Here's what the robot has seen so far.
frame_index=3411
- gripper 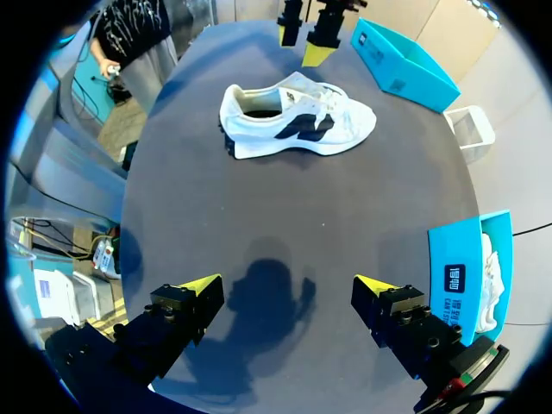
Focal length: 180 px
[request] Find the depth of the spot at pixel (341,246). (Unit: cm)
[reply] roughly 28.4 centimeters
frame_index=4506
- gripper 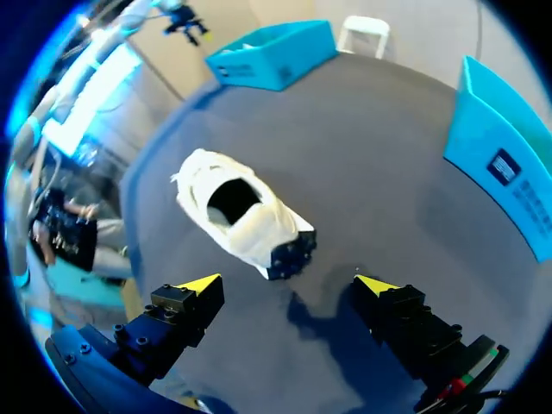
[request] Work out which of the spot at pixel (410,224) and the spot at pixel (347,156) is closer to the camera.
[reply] the spot at pixel (410,224)
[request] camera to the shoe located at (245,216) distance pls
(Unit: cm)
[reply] roughly 14.6 centimeters
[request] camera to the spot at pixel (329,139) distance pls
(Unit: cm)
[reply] roughly 29.6 centimeters
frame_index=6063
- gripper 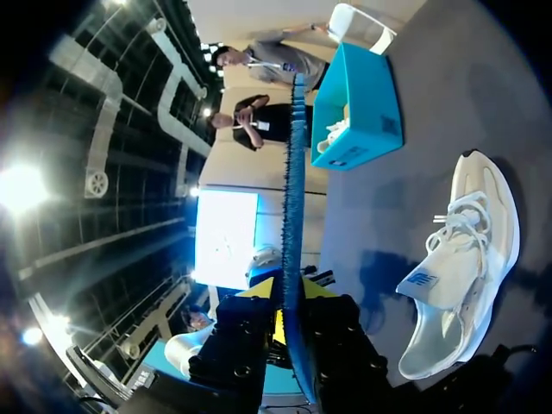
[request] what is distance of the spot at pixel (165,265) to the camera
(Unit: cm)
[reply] roughly 481.1 centimeters
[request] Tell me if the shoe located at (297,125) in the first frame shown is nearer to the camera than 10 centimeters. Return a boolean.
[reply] false
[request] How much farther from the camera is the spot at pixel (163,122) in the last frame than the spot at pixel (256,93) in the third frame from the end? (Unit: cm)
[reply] 353.6 centimeters
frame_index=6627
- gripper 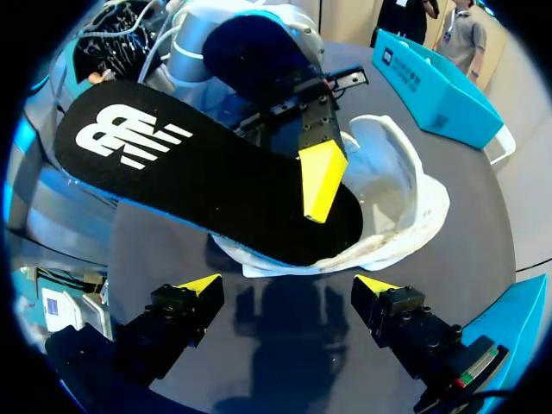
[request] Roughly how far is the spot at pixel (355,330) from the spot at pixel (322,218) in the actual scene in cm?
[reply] roughly 17.9 centimeters
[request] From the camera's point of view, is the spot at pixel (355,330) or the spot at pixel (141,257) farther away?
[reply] the spot at pixel (141,257)
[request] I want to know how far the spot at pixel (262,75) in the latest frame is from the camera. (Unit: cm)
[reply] roughly 10.9 centimeters
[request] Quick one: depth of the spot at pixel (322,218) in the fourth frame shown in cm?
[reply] roughly 9.0 centimeters
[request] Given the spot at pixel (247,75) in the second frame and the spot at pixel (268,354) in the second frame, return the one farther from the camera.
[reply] the spot at pixel (247,75) in the second frame
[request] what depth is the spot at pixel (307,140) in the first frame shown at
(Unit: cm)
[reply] roughly 28.6 centimeters
